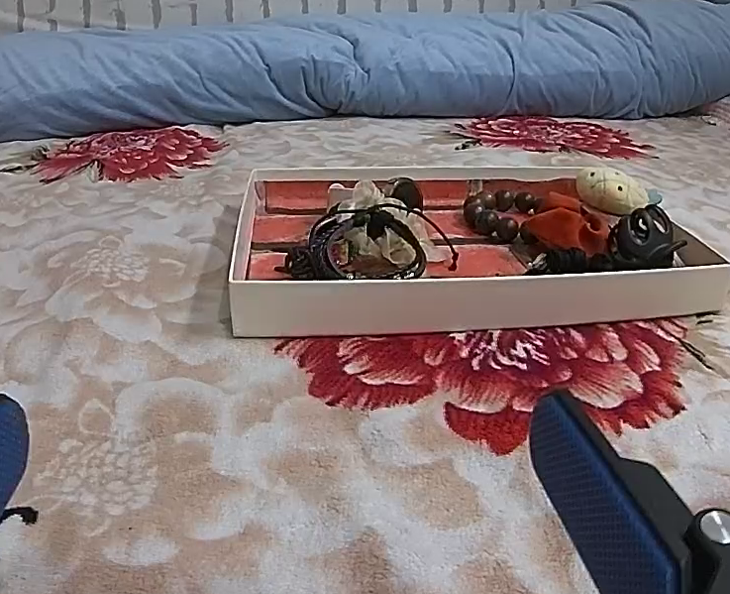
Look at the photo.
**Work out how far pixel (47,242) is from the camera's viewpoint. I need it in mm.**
approximately 455 mm

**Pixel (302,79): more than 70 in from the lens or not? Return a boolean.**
false

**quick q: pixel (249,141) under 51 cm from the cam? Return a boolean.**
false

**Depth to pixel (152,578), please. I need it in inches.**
approximately 7.6 in

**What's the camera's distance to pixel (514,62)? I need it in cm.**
approximately 91.1 cm

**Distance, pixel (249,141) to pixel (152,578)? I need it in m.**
approximately 0.680 m

